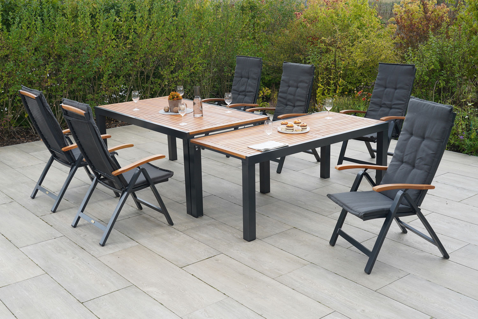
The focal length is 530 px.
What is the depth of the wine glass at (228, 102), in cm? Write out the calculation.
Edge pixels: (228, 92), (228, 112)
Physical span ≈ 20.5 cm
Span in pixels = 112 - 92 = 20 px
Depth = focal length × physical span / span in pixels = 530 × 20.5 / 20 = 543.2 cm
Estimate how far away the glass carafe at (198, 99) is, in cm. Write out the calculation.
Edge pixels: (196, 86), (198, 117)
Physical span ≈ 30.3 cm
Span in pixels = √((198 - 196)² + (117 - 86)²) = 31 px
Depth = focal length × physical span / span in pixels = 530 × 30.3 / 31 = 518.0 cm
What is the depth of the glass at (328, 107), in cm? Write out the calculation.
Edge pixels: (328, 98), (328, 119)
Physical span ≈ 21.8 cm
Span in pixels = 119 - 98 = 21 px
Depth = focal length × physical span / span in pixels = 530 × 21.8 / 21 = 550.2 cm
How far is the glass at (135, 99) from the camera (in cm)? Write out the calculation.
Edge pixels: (135, 90), (136, 110)
Physical span ≈ 21.6 cm
Span in pixels = √((136 - 135)² + (110 - 90)²) = 20 px
Depth = focal length × physical span / span in pixels = 530 × 21.6 / 20 = 572.4 cm
